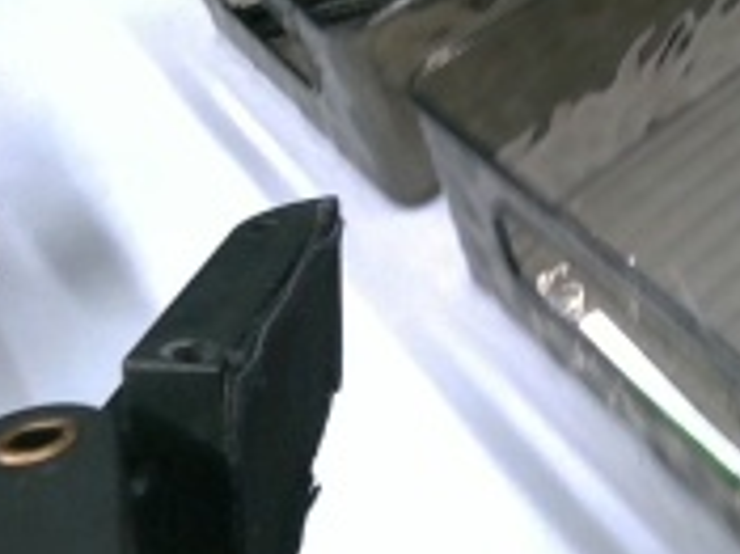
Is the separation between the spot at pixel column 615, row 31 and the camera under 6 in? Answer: No
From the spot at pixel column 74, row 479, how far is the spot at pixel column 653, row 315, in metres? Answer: 0.127 m
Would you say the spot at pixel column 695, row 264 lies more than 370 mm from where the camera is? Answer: No
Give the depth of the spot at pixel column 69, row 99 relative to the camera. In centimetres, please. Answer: 39.6 cm
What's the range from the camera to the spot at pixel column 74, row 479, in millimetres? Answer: 66 mm
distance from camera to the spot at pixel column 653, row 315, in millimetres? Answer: 170 mm
